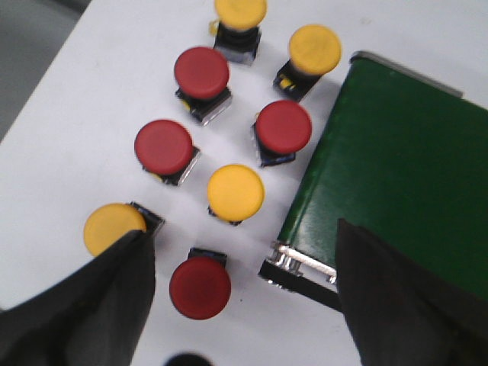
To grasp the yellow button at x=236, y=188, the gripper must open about 3.7 centimeters.
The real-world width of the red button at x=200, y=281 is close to 3.8 centimeters.
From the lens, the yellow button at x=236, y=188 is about 24.6 centimeters away.
